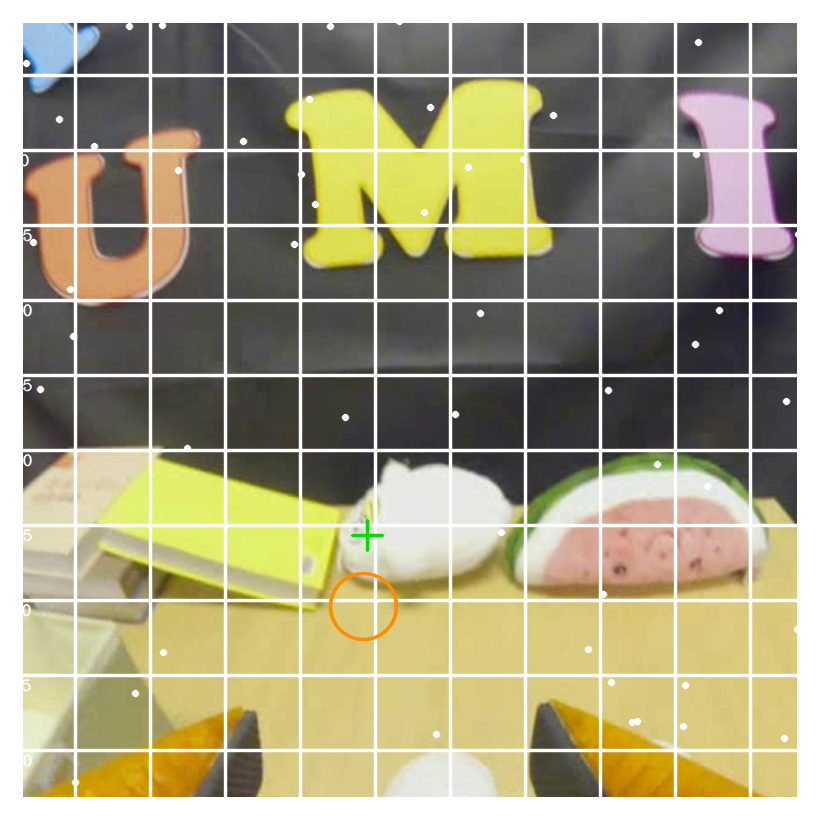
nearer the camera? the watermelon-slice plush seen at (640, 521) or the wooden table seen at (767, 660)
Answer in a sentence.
The wooden table is the nearer one.
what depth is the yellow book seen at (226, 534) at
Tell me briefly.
63.9 cm.
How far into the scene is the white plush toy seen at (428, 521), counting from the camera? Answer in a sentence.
I'd estimate 61.2 cm.
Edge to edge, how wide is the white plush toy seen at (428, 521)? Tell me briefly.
Close to 18.1 cm.
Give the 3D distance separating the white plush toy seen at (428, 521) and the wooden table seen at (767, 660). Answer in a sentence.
The distance is about 39.0 cm.
